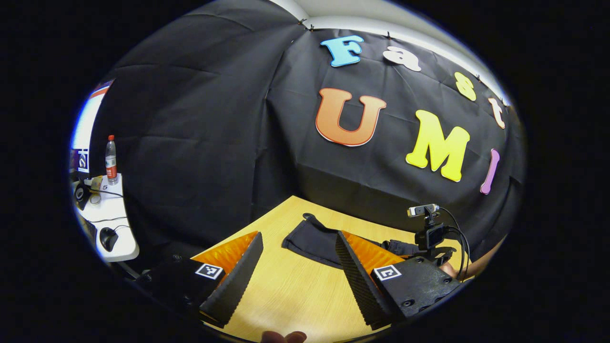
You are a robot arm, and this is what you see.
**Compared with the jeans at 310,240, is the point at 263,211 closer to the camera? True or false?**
false

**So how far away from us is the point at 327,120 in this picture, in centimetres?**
62

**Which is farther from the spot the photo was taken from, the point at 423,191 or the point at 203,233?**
point at 203,233

